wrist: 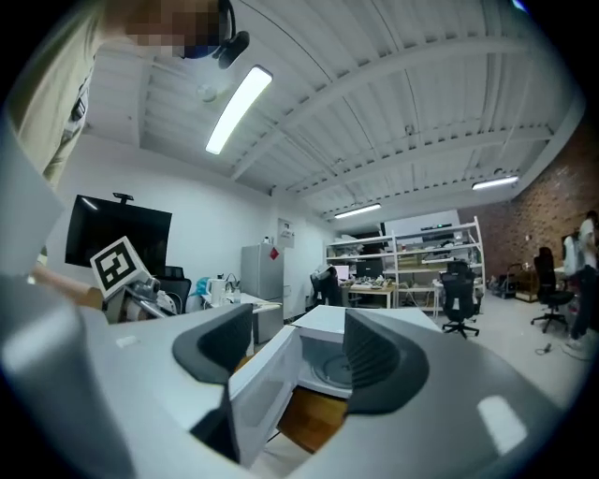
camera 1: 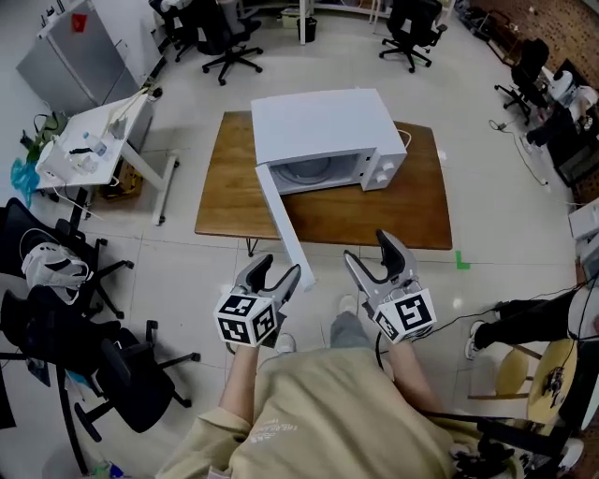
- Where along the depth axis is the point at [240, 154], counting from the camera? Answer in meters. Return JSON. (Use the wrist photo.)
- {"result_m": 2.18}
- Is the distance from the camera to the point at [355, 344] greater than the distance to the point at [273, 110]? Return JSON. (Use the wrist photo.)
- {"result": false}
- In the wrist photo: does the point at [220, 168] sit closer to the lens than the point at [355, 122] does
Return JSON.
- {"result": false}
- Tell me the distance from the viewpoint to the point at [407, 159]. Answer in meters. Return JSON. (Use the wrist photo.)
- {"result_m": 2.04}
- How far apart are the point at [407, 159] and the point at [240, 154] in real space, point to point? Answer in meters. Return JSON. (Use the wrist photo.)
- {"result_m": 3.01}
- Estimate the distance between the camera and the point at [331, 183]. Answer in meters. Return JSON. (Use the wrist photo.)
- {"result_m": 2.99}
